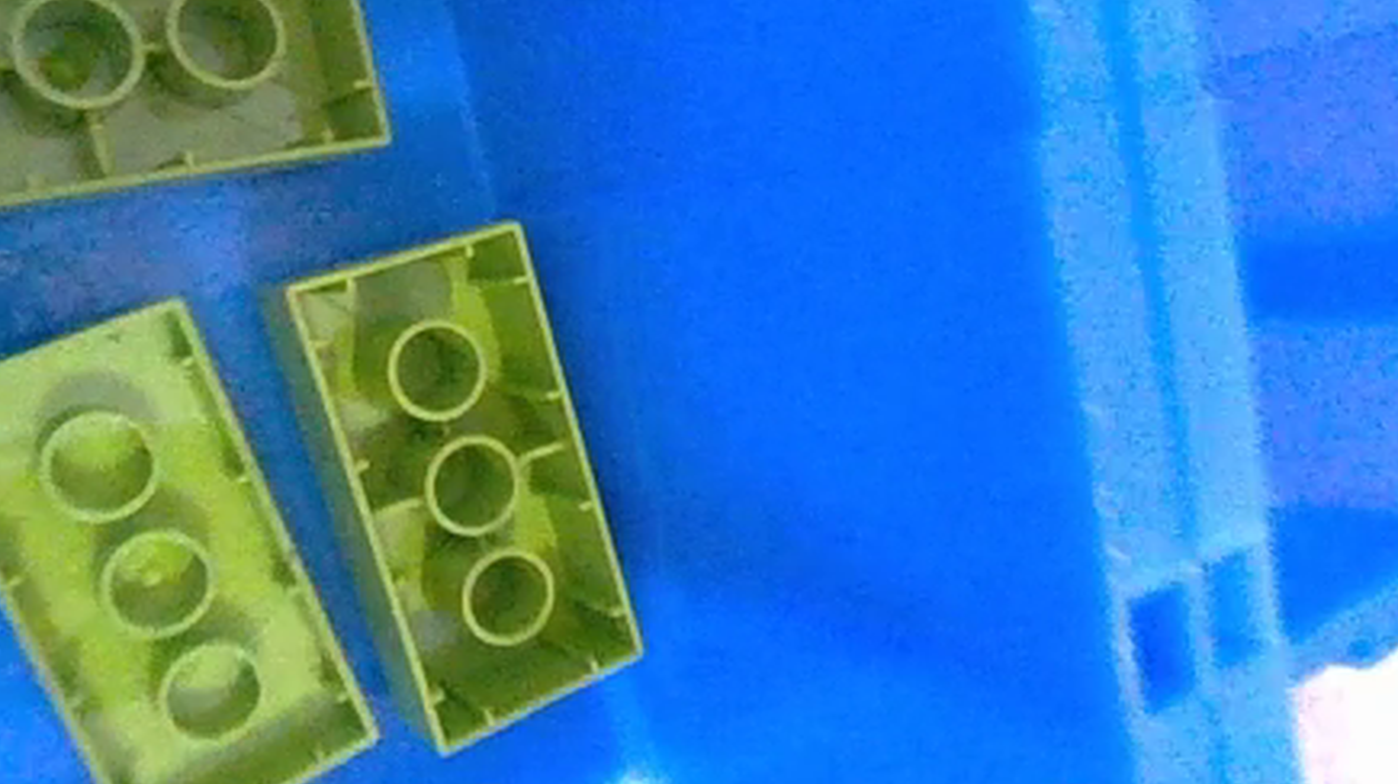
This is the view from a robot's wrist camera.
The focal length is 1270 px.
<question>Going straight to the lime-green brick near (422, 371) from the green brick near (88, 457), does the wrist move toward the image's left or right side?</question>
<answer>right</answer>
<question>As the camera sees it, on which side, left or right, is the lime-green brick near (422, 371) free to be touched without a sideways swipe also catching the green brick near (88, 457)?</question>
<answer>right</answer>
